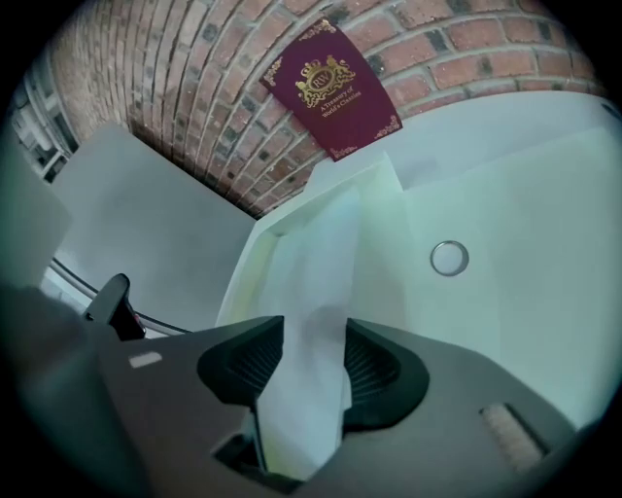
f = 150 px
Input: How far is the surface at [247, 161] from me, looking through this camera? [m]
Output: 0.401 metres from the camera.
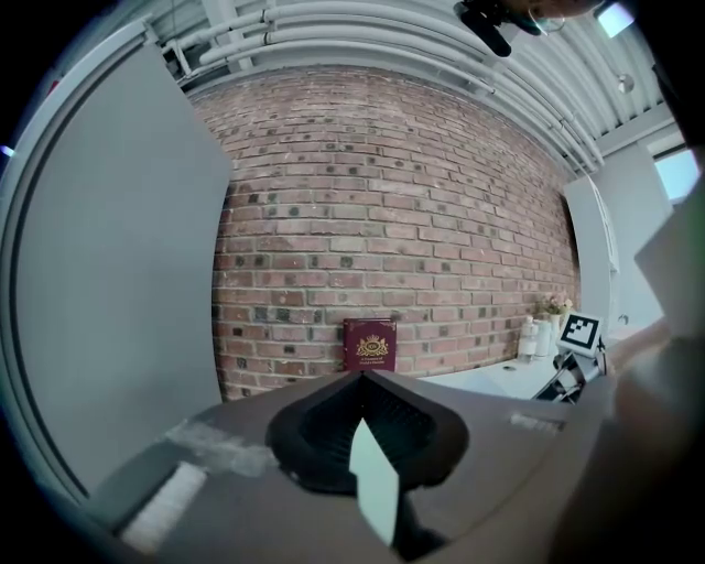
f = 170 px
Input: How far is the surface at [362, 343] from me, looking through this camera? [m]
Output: 0.467 metres from the camera.
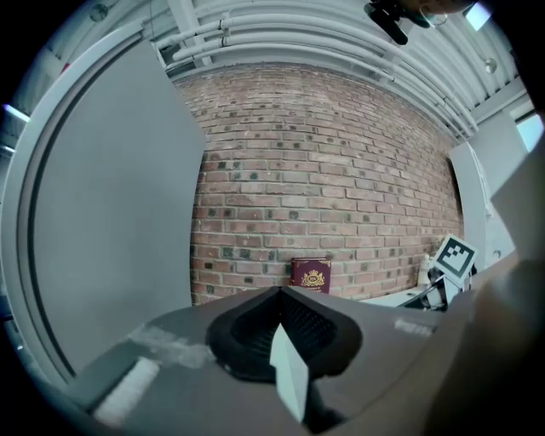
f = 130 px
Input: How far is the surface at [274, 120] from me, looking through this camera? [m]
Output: 0.595 metres from the camera.
